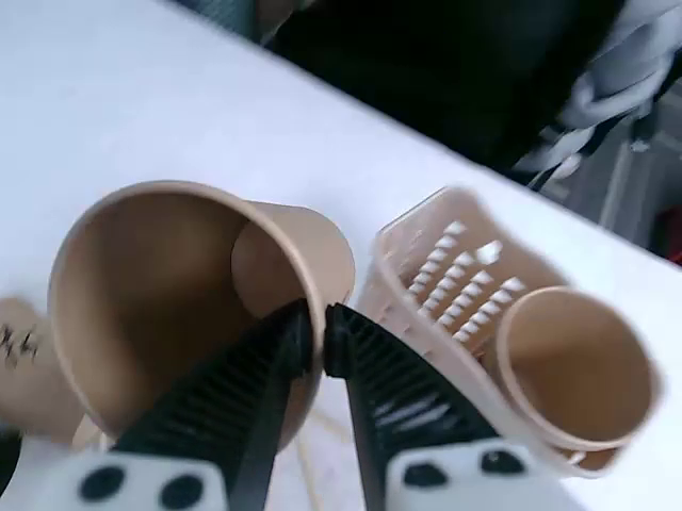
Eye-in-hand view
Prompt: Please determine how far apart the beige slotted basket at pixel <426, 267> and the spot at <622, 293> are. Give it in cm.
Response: 23.1

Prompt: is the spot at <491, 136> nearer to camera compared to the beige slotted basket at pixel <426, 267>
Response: no

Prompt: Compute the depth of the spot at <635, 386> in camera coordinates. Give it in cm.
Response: 22.2

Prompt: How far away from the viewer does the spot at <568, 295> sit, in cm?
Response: 23.6

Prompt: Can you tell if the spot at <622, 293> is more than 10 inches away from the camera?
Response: yes

